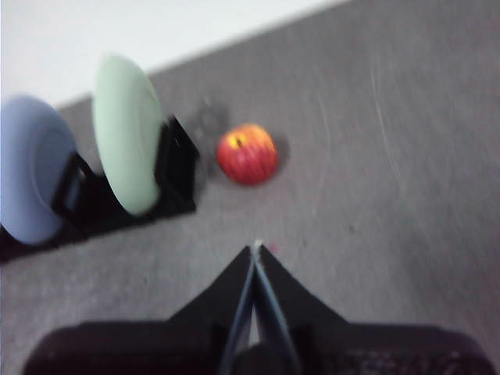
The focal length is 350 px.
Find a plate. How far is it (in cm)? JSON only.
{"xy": [129, 117], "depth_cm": 36.5}
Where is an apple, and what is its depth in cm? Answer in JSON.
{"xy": [247, 154], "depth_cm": 41.2}
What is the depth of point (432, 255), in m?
0.332
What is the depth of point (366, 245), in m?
0.359
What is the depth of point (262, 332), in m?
0.107
